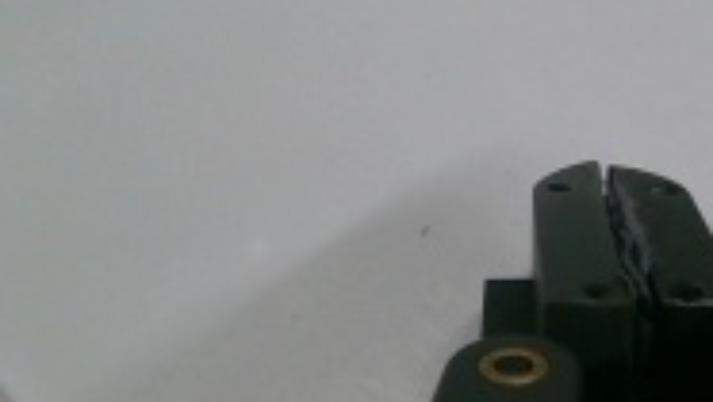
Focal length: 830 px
**Question:** Give me the range from the camera to the lid at (285, 13). Use centimeters.
**Answer:** 12.8

**Question:** How much distance lies between the point at (507, 350) and the lid at (285, 13), point to point? Use centimeters.
**Answer:** 7.3

**Question:** In terms of depth, which comes first from the camera: the point at (174, 338) or the point at (619, 89)?
**Answer:** point at (174, 338)

**Question:** How far back from the lens is the point at (527, 380)? Use centimeters.
**Answer:** 6.7

**Question:** For this image, determine the depth of the point at (446, 235). Use centimeters.
**Answer:** 11.2

**Question:** Which is the far one, the point at (258, 354) or the point at (507, 350)?
**Answer:** point at (258, 354)

**Question:** Depth reading at the point at (5, 346)? Use centimeters.
**Answer:** 9.9

**Question:** How distant is the point at (5, 346) from the point at (174, 338)? Use centimeters.
**Answer:** 1.7

